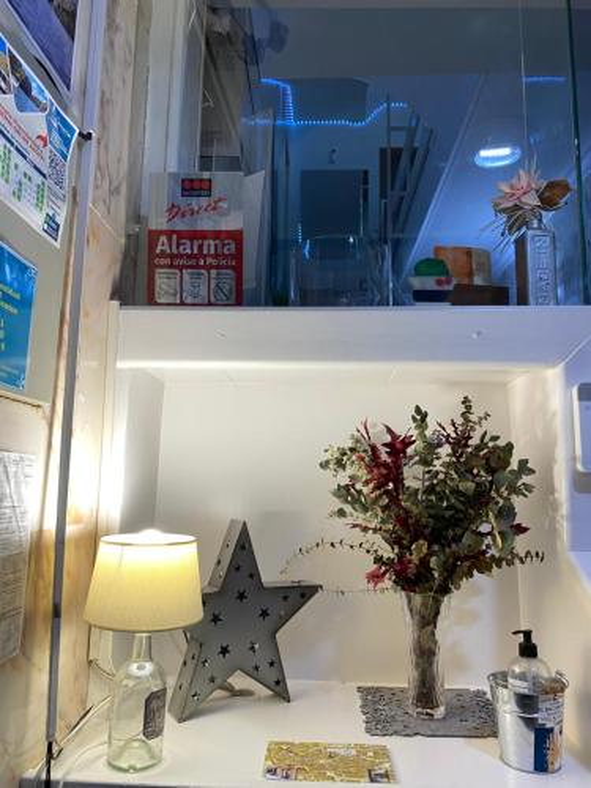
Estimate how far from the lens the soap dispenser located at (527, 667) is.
1.3 metres.
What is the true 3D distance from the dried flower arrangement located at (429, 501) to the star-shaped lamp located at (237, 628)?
0.4 metres.
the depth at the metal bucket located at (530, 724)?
1.2 metres.
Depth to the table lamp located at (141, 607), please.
1.2 metres.
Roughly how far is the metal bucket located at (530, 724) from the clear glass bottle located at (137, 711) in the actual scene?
0.6 metres.
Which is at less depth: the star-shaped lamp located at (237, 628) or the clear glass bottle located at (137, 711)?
The clear glass bottle.
